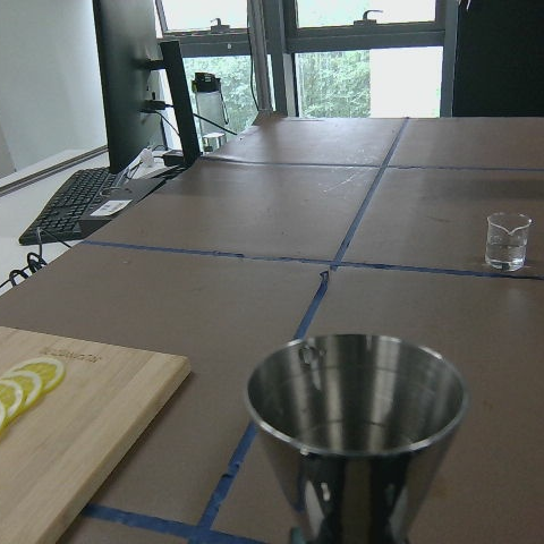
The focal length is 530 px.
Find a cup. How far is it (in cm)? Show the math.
Pixel: (507, 238)
Endpoints: (486, 240), (525, 242)
Size in pixels = √((525 − 486)² + (242 − 240)²) = 39 px
Physical size ≈ 4.5 cm
Distance from the camera = focal length × physical size ÷ size in pixels = 530 × 4.5 ÷ 39 = 61.2 cm
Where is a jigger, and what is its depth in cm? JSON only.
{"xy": [338, 469], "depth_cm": 17.6}
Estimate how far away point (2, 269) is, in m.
0.965
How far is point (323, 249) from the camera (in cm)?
72.7
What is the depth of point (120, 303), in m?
0.635
